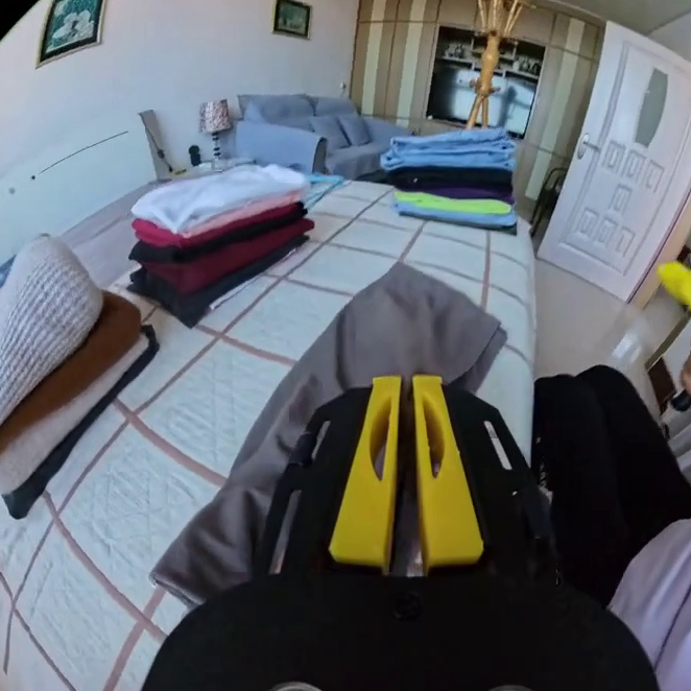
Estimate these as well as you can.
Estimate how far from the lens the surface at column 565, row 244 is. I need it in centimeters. 197 cm
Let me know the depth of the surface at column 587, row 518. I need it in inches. 11 in
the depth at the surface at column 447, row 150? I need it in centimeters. 74 cm
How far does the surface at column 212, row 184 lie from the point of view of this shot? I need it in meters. 0.53 m
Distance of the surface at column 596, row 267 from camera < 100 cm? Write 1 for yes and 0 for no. 0
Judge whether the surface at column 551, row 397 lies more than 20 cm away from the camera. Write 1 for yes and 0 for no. 1
